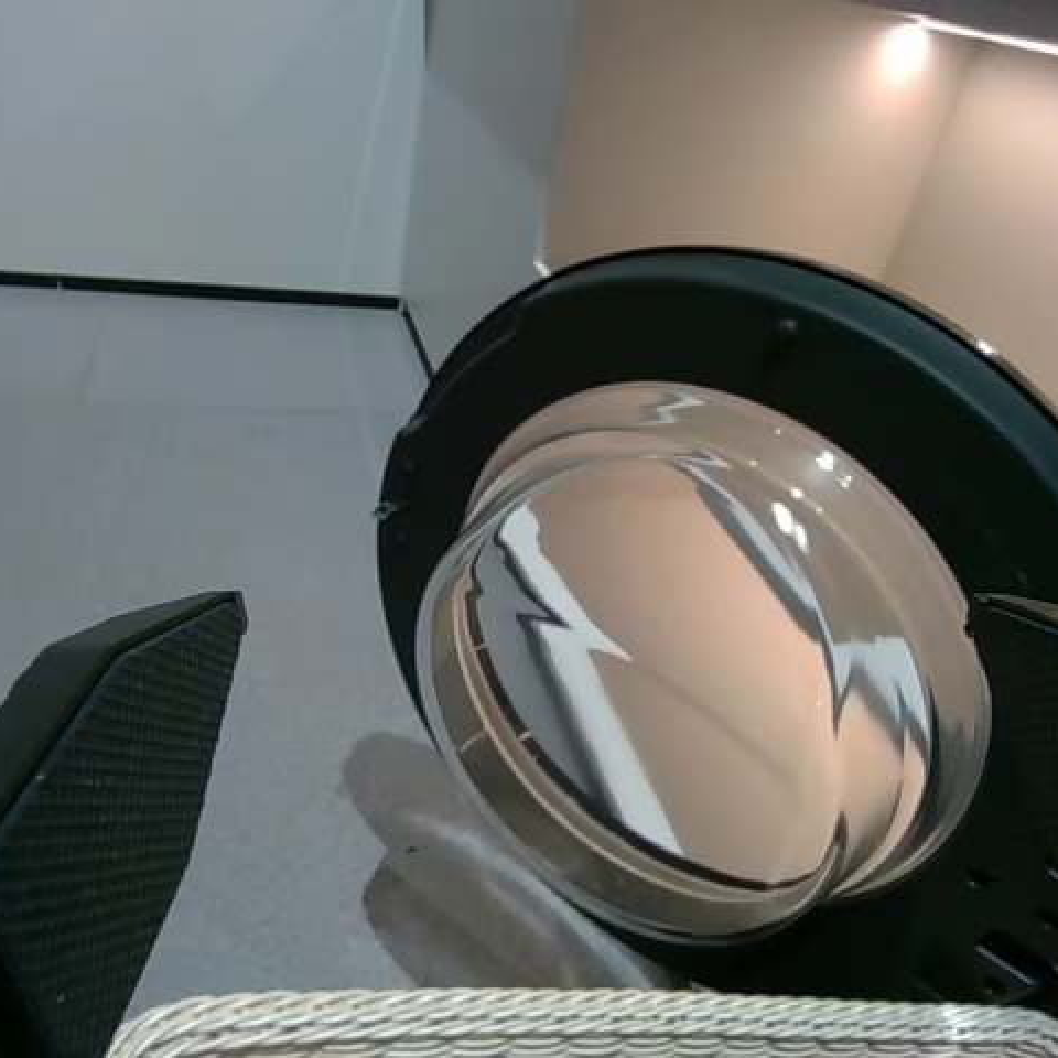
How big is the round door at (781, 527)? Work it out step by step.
Physical span ≈ 31.4 cm
Edges: (604, 920), (888, 292)
Span in pixels = √((888 - 604)² + (920 - 292)²) = 689 px
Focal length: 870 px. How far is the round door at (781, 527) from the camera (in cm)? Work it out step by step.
Distance from the camera = focal length · physical span / span in pixels = 870 · 31.4 / 689 = 39.6 cm
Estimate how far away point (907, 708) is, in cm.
35.0
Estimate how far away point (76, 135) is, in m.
1.437
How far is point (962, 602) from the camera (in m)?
0.332
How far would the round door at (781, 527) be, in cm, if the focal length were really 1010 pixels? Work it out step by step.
Distance from the camera = focal length · physical span / span in pixels = 1010 · 31.4 / 689 = 46.0 cm
